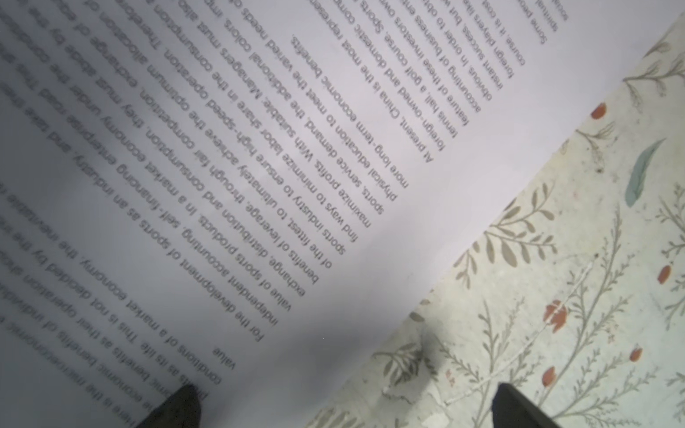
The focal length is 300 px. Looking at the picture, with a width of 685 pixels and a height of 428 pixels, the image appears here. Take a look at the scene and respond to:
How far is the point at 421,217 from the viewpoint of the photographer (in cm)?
10.9

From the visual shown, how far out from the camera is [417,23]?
0.107 meters

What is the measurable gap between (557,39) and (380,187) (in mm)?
89

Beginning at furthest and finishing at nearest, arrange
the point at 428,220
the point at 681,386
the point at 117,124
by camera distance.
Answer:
the point at 681,386 > the point at 428,220 > the point at 117,124

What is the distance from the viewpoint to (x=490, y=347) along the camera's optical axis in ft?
0.381

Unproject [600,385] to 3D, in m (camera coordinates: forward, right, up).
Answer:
(0.128, 0.115, -0.072)

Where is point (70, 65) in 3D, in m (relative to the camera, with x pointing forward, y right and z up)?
(0.086, -0.076, 0.039)

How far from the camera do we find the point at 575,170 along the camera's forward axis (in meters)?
0.122

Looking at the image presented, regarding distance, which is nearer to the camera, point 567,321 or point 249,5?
point 249,5

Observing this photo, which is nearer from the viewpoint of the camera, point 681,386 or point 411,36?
point 411,36

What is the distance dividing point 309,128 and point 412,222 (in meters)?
0.047

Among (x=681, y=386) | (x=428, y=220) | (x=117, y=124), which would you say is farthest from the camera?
(x=681, y=386)

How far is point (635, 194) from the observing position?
128mm

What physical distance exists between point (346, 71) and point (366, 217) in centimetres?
4.6

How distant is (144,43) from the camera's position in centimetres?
9.0

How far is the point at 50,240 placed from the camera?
86mm

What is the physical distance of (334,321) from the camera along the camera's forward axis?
10.3 cm

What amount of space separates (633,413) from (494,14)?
175 millimetres

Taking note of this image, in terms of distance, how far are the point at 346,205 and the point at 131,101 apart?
70 millimetres

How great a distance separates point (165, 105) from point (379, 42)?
0.071 meters

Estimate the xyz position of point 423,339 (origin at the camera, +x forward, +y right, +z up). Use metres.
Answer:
(0.110, 0.031, -0.045)

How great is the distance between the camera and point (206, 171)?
0.308ft
